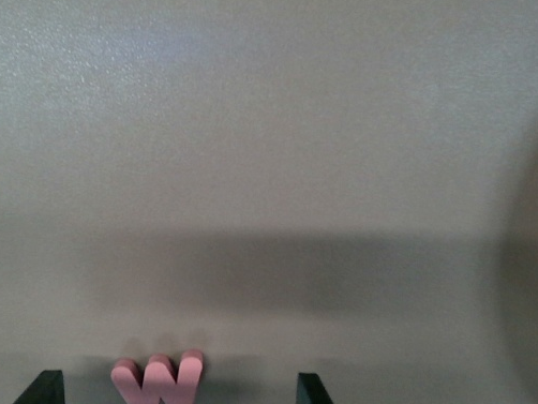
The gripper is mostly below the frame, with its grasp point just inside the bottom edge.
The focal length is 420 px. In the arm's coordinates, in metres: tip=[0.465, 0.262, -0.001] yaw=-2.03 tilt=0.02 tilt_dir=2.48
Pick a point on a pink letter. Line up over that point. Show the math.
Pink letter: at (140, 390)
Spot straight below the gripper: (184, 385)
Offset right in the image ~ -0.017 m
Offset up in the image ~ -0.002 m
Image right, in the arm's axes = (cos(yaw), sin(yaw)) = (cos(-2.03), sin(-2.03)) = (-0.443, -0.896)
Image up, in the arm's axes = (-sin(yaw), cos(yaw)) = (0.896, -0.443)
Move = offset right * image right + offset up * image up = -0.017 * (-0.443, -0.896) + (-0.002) * (0.896, -0.443) = (0.006, 0.016) m
New position = tip + move = (0.465, 0.262) + (0.006, 0.016) = (0.471, 0.278) m
Distance to move = sqrt(0.006**2 + 0.016**2) = 0.017 m
Lined up before moving (within 0.02 m)? 0.017 < 0.02, so yes
